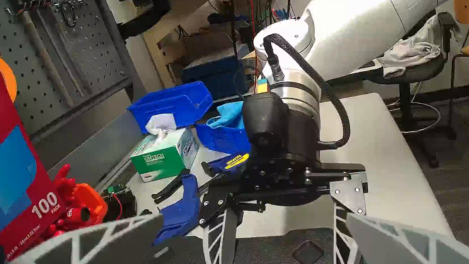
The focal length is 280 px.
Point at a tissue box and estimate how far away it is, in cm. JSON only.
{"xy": [158, 160], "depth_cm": 62.0}
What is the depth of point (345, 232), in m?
0.194
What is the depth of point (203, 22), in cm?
152.8
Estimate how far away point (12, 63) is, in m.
0.430
